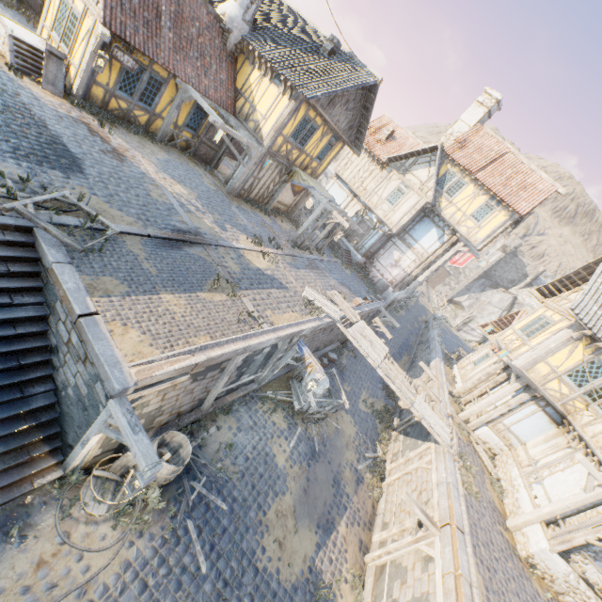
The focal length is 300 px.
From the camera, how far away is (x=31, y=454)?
601cm

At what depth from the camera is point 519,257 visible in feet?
168

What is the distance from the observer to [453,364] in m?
23.1

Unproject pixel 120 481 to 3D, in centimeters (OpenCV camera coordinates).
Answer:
(-412, 412, 689)

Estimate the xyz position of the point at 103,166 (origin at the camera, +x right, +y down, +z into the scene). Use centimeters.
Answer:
(-639, -438, 976)

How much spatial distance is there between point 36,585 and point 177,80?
16355mm

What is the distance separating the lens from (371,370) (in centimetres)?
2105

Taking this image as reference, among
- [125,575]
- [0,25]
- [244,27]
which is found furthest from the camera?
[244,27]

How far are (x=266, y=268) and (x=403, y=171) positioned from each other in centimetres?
1526

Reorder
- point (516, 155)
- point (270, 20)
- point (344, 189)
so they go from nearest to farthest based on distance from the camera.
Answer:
1. point (270, 20)
2. point (516, 155)
3. point (344, 189)

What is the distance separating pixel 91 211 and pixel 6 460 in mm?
5630

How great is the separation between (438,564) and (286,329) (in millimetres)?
7801

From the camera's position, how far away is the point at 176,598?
6.41m

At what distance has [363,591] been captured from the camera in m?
9.16

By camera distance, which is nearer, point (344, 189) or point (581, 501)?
point (581, 501)

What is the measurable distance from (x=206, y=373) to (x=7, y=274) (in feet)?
15.3

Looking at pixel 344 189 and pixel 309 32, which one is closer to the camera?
pixel 309 32

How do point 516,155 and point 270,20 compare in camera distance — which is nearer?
point 270,20

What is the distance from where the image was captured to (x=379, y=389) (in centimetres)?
1981

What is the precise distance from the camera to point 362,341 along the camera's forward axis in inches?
539

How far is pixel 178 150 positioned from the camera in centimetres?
1541

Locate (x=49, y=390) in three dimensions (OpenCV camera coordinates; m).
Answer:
(-5.36, 1.91, 6.41)

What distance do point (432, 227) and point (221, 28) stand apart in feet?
56.3
